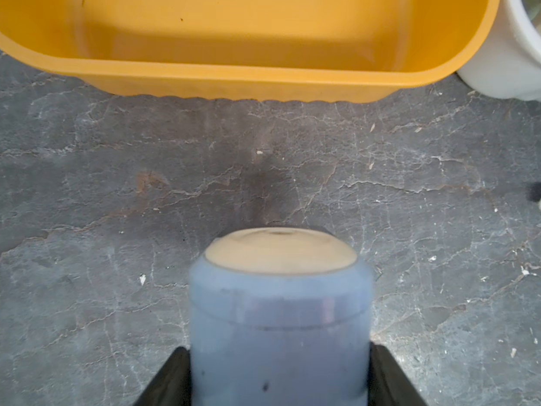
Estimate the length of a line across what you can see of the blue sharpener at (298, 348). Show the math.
Actual size: about 4.9 cm
Edge pixels: (190, 348), (369, 348)
Size in the image = 369 - 190 = 179 px
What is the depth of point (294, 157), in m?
0.20
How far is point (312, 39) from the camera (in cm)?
19.3
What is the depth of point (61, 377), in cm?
18.1
